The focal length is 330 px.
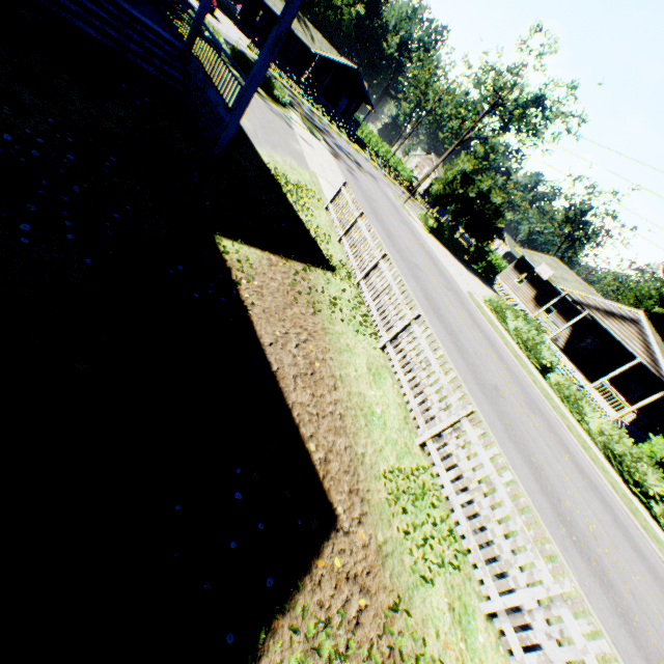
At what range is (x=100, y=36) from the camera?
29.4ft

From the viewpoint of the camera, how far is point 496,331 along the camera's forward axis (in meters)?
19.9

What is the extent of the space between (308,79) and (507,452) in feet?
191

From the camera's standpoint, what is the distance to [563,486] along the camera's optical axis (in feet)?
33.3

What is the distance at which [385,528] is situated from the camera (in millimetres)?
4492

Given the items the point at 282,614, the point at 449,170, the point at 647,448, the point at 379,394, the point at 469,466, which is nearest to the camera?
the point at 282,614

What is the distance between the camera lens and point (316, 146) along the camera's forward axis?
2180 cm

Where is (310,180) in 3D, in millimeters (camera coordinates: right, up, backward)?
(-955, 6824, -14906)

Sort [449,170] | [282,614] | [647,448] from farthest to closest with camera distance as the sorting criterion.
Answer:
[449,170] → [647,448] → [282,614]

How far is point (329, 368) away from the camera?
20.1 feet

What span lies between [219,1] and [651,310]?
3184 inches

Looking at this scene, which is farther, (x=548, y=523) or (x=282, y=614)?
(x=548, y=523)

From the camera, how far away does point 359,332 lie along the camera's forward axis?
793 cm

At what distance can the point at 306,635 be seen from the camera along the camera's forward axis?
3.02 meters

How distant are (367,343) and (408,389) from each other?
1.46 meters

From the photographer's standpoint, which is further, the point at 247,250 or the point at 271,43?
the point at 271,43

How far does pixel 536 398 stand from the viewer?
615 inches

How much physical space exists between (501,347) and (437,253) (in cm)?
1039

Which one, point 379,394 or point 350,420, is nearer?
point 350,420

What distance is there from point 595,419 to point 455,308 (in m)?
9.47

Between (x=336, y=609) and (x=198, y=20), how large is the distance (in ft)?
50.5

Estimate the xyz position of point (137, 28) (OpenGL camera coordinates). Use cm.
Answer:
(-564, 880, -962)

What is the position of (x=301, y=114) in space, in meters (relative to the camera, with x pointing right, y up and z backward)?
(-2.53, 17.95, -27.42)
